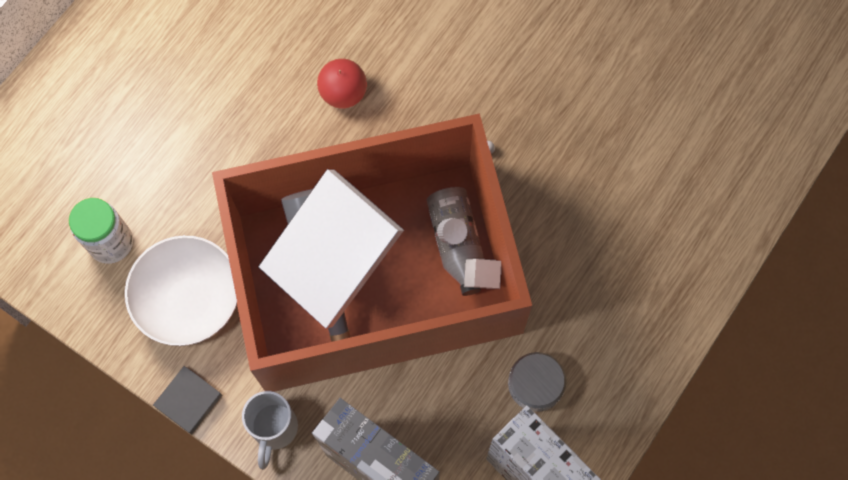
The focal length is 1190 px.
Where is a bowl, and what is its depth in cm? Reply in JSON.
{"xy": [181, 291], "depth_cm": 183.7}
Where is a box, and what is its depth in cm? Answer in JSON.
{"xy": [330, 248], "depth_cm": 166.8}
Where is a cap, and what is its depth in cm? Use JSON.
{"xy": [452, 231], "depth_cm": 176.2}
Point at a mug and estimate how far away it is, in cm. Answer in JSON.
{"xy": [269, 422], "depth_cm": 177.4}
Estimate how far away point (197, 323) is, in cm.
182.0
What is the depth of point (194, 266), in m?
1.84
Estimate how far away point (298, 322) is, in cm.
182.2
